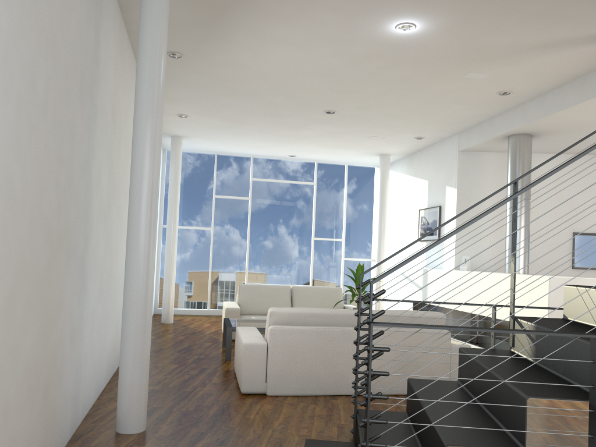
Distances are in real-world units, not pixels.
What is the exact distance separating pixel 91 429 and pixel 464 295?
360 centimetres

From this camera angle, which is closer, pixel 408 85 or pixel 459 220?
pixel 408 85

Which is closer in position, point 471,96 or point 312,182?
point 471,96

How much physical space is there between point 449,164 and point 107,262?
4.24 metres

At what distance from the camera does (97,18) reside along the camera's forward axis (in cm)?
257

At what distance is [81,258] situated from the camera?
2.48 meters

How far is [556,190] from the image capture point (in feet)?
19.0

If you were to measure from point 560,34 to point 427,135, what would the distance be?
2.76 metres

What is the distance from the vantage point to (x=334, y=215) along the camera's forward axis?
26.7ft

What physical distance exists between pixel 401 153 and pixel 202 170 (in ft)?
9.65

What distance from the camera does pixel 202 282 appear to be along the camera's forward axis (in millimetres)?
7689

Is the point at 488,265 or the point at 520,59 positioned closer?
the point at 520,59

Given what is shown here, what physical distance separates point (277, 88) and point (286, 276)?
12.7 feet

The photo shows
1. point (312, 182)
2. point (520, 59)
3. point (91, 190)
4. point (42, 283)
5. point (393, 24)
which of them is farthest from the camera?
point (312, 182)

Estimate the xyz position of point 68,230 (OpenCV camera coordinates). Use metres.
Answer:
(-0.98, -0.03, 2.21)

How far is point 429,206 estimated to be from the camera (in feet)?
21.5

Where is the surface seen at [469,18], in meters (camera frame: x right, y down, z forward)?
(1.04, -1.33, 3.14)

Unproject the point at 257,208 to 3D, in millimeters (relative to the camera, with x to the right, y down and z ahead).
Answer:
(-619, -434, 7890)

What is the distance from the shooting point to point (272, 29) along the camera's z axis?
3.41 meters

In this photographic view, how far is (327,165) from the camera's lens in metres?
8.14

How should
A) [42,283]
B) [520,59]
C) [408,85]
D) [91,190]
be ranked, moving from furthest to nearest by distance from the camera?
[408,85]
[520,59]
[91,190]
[42,283]

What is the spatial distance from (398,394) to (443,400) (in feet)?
4.56

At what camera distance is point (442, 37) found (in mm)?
3420
